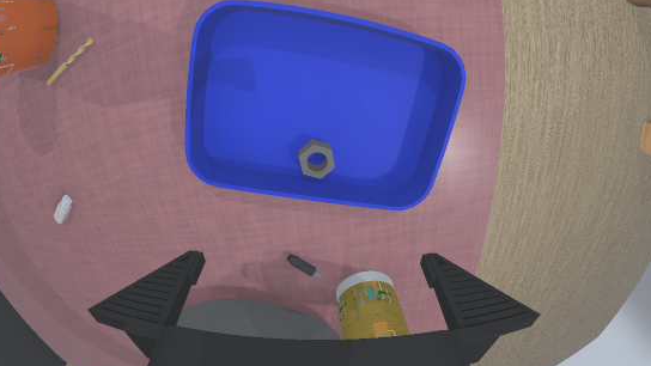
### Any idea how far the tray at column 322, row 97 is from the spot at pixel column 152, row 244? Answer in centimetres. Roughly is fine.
24 centimetres

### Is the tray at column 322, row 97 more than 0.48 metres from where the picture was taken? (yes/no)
No

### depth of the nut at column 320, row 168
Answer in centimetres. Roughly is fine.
22 centimetres

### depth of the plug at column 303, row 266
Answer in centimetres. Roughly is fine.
27 centimetres

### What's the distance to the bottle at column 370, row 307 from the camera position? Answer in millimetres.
250 millimetres

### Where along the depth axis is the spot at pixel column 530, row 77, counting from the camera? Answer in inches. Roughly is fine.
32 inches

